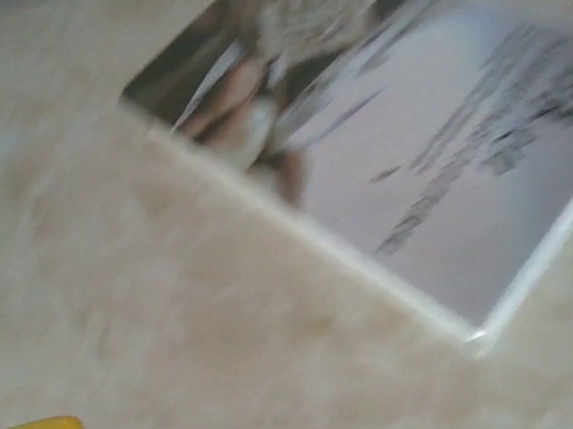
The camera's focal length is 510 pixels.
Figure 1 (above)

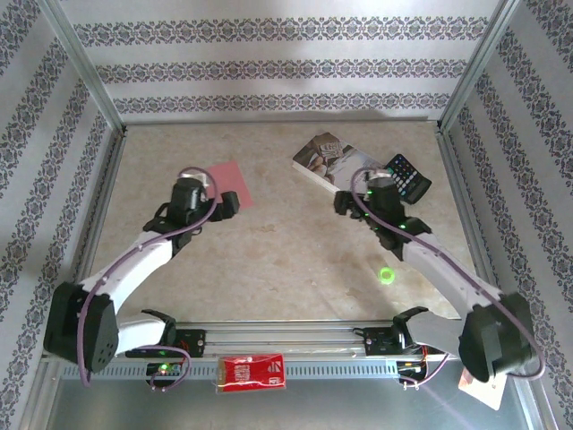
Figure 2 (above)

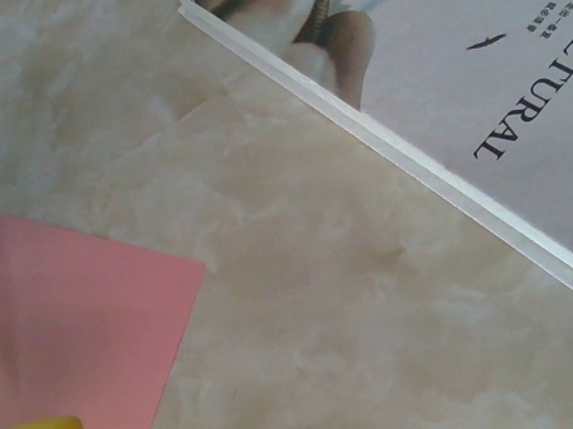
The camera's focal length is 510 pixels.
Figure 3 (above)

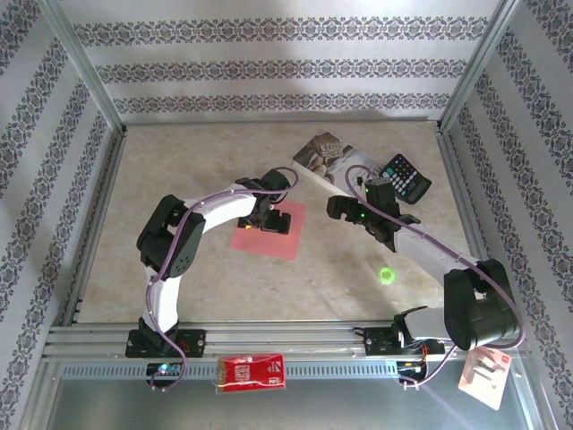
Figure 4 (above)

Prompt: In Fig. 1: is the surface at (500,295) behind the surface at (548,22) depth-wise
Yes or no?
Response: No.

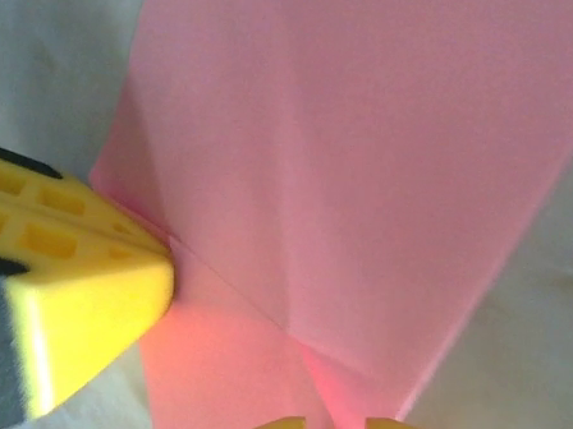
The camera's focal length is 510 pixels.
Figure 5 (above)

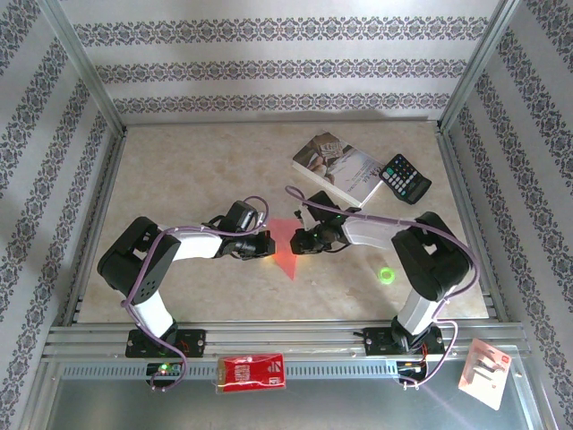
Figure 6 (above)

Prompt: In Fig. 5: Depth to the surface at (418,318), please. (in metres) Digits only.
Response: 0.092

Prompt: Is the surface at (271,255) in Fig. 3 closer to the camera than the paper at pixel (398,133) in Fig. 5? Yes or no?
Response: No.

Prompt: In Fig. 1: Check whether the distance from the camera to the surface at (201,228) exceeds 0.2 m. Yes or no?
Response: Yes.

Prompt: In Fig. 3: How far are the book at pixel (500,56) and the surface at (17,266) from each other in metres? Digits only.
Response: 0.268

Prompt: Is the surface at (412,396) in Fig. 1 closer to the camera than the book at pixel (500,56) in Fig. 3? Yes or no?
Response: No.

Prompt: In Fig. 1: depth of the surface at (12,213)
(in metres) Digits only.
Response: 0.383

